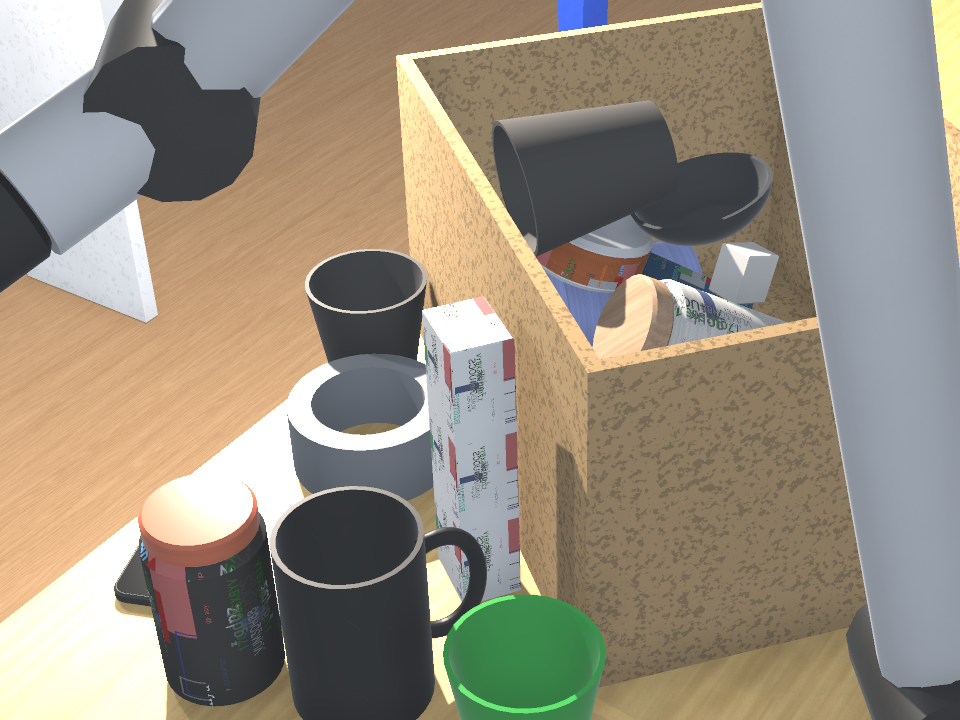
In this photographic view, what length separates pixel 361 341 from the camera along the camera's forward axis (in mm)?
1051

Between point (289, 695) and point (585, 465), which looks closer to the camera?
point (585, 465)

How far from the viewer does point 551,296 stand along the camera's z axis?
78.5cm

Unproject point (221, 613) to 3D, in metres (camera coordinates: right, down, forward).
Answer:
(-0.138, 0.135, 0.807)

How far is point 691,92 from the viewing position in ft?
3.664

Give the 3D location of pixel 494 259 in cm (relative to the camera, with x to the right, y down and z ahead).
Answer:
(0.8, -5.8, 87.2)

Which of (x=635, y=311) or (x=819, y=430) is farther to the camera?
(x=635, y=311)

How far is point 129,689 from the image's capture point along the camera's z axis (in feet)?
2.841

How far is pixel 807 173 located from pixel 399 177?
2780 millimetres

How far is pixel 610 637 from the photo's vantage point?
0.835 meters

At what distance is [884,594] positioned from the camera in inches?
21.11

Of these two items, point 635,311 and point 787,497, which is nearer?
point 787,497

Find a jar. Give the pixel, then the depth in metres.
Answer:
(211,589), 0.796 metres

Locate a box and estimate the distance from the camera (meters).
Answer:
(474, 439), 0.843 meters

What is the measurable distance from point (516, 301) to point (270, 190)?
238.7 centimetres

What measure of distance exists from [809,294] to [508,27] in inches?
110.14

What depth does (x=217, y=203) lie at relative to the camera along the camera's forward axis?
10.241 feet

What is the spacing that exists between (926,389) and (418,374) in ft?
1.917

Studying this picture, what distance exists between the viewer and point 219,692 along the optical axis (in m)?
0.839
